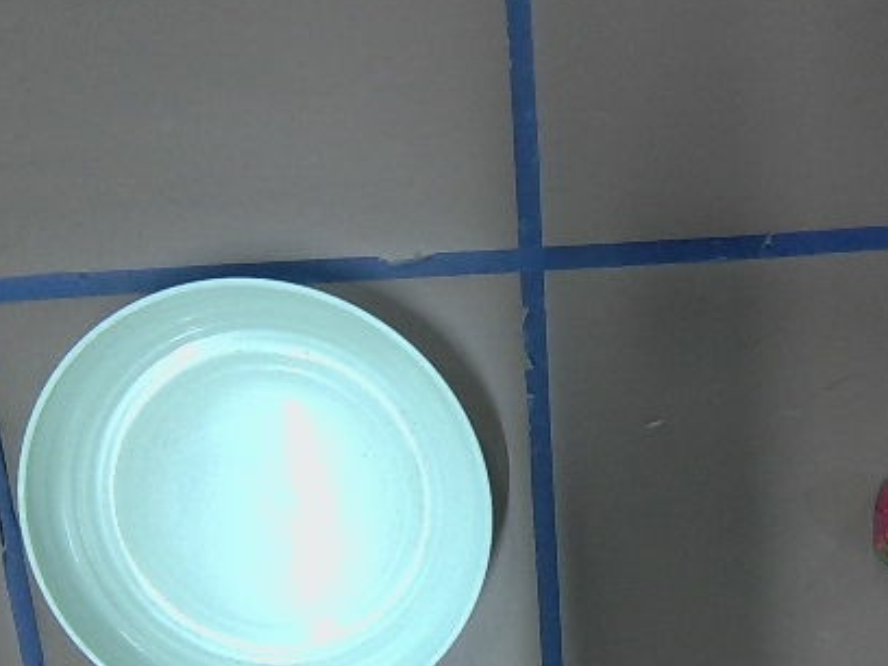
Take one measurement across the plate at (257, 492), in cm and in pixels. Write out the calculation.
True size ≈ 19.8 cm
Edges: (20, 503), (490, 503)
Size in pixels = 490 − 20 = 470 px
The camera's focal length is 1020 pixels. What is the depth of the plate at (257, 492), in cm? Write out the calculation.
Depth = focal length × true size / size in pixels = 1020 × 19.8 / 470 = 43.0 cm
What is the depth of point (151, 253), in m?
0.422
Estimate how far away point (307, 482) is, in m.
0.443
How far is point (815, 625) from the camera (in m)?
0.473
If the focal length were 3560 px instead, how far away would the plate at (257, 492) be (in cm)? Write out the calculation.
Depth = focal length × true size / size in pixels = 3560 × 19.8 / 470 = 150.0 cm
